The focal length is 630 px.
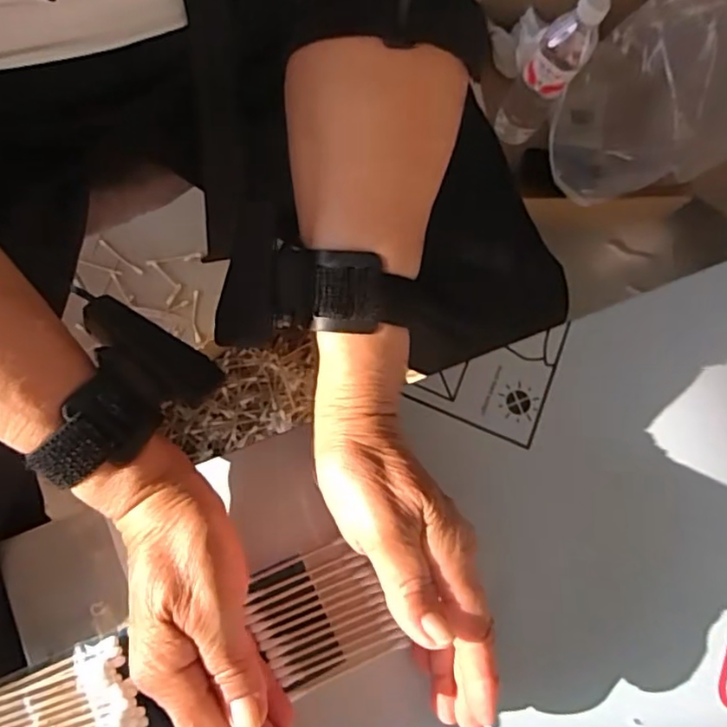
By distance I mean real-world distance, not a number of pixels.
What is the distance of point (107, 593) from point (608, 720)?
0.885ft

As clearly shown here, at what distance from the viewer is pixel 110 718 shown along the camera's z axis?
276 millimetres

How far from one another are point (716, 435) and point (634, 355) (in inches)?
2.52

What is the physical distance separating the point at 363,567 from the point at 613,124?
2.759 feet

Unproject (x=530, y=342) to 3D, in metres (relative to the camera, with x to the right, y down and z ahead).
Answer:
(0.096, -0.011, 0.382)

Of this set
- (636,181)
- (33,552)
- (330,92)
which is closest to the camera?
(330,92)

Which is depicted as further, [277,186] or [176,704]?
[277,186]

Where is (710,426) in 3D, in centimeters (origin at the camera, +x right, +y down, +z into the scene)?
(19.8, 3.9, 38.1)

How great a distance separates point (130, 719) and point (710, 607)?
0.314m

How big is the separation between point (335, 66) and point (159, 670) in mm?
252

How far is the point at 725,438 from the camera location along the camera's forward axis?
1.253 ft

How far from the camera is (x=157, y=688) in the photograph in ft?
0.771

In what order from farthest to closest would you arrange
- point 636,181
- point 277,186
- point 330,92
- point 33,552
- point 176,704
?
point 636,181 > point 277,186 > point 33,552 > point 330,92 > point 176,704

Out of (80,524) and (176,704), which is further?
(80,524)

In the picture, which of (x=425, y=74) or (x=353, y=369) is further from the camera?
(x=353, y=369)

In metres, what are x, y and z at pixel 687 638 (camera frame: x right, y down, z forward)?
(0.174, 0.151, 0.348)

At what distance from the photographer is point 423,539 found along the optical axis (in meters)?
0.263

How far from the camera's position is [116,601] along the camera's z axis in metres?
0.303

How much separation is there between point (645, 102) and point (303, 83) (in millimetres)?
833

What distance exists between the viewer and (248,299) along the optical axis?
0.303 m

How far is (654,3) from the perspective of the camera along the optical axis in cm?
96.0

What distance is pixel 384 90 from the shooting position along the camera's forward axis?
0.257m

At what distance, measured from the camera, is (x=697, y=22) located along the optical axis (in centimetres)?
93.7
